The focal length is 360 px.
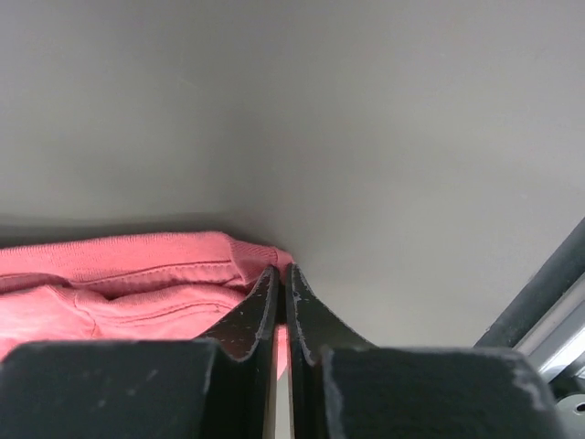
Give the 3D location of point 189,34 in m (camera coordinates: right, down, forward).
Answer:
(-0.032, -0.058, 0.110)

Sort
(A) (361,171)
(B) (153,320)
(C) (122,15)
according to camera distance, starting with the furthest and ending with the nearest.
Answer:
(B) (153,320)
(A) (361,171)
(C) (122,15)

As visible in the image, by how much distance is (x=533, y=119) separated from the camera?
0.121 meters

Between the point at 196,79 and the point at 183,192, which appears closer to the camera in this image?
the point at 196,79

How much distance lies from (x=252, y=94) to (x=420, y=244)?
0.288 feet

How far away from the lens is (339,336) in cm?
7.9

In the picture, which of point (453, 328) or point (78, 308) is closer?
point (78, 308)

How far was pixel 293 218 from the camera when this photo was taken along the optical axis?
0.141 metres

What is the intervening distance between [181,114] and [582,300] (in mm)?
188

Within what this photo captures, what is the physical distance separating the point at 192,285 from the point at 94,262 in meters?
0.040

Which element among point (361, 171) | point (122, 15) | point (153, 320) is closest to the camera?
point (122, 15)

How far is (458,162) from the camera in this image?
129 millimetres

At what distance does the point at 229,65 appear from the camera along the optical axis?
4.48 inches

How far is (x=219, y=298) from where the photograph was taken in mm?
148

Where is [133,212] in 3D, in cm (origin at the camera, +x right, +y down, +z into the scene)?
(-6.2, -0.4, 14.1)

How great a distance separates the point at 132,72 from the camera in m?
0.115

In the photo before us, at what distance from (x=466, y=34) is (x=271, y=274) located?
10.0cm

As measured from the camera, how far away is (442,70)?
11.4 cm

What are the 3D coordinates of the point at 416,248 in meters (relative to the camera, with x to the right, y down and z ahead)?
(0.051, 0.011, 0.147)

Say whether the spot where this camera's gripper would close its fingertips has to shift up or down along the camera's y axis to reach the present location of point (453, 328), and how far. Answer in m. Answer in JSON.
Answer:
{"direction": "down", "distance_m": 0.031}

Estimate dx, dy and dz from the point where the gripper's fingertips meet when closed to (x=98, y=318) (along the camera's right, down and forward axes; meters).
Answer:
(-0.078, 0.021, 0.001)

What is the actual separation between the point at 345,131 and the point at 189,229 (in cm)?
7.2

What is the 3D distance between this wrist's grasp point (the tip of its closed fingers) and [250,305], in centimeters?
5.0

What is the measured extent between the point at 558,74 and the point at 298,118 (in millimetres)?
85

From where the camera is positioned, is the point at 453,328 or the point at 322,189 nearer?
the point at 322,189

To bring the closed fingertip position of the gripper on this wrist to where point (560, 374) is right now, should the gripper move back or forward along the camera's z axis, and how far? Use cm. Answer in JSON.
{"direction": "forward", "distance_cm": 3.4}

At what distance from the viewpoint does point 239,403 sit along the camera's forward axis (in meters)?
0.046
